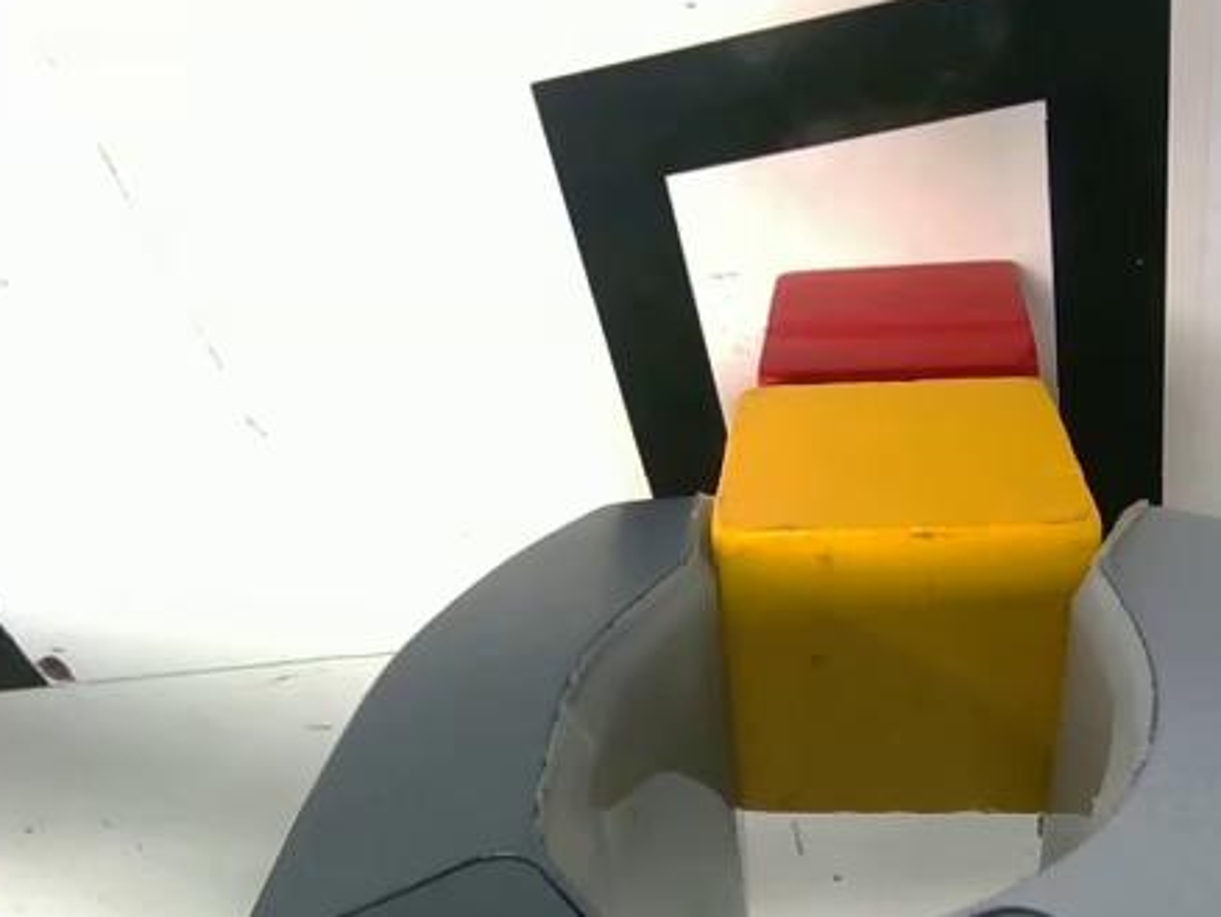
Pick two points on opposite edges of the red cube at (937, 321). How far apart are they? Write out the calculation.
True span: about 3.9 cm
Endpoints: (768, 327), (1030, 318)
Span in pixels = sqrt((1030 - 768)^2 + (327 - 318)^2) = 262 px
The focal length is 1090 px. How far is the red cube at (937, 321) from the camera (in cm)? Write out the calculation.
Distance from the camera = focal length * true span / span in pixels = 1090 * 3.9 / 262 = 16.2 cm
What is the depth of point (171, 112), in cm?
18.3
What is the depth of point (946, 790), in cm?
11.9
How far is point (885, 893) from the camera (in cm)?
28.6
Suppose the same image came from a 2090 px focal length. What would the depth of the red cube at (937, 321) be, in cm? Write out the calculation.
Distance from the camera = focal length * true span / span in pixels = 2090 * 3.9 / 262 = 31.1 cm
